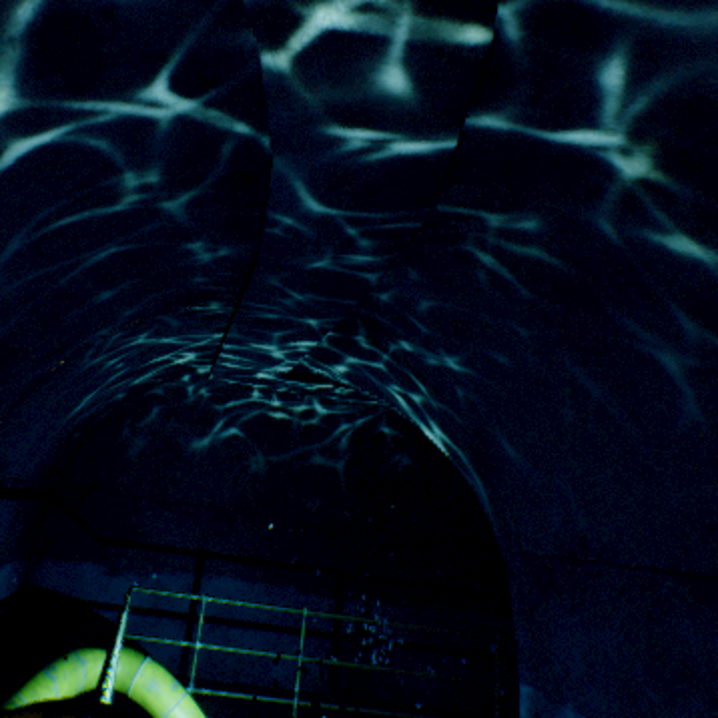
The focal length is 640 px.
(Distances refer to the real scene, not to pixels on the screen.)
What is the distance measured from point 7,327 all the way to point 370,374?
3.64m

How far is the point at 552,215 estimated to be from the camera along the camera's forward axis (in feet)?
10.2

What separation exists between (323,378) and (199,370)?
1.61 metres

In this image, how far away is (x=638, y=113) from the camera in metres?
2.30

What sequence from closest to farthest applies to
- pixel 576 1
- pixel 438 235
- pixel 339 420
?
pixel 576 1 < pixel 438 235 < pixel 339 420

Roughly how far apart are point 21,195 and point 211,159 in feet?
2.93

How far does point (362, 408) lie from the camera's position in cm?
890

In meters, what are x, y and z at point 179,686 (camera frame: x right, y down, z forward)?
(-1.92, 3.37, 6.94)

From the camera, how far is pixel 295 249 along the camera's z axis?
12.6 ft

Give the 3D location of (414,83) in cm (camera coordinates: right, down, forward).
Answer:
(19, -101, 228)

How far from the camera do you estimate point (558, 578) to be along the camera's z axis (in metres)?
5.18

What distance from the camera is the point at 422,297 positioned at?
4525 mm

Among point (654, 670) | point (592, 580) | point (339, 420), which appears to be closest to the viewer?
point (654, 670)

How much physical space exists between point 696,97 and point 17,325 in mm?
3423

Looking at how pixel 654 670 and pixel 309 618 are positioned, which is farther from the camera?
pixel 309 618

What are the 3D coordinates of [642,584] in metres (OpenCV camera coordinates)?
(1.65, 1.31, 4.36)

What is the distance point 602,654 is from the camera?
4.73 meters

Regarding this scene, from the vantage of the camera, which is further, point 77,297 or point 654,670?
point 654,670

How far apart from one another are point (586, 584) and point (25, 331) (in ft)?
13.4

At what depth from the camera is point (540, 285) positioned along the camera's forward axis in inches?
145

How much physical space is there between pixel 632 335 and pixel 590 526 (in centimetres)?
174

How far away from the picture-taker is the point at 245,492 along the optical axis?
31.1 feet

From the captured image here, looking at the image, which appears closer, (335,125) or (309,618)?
(335,125)
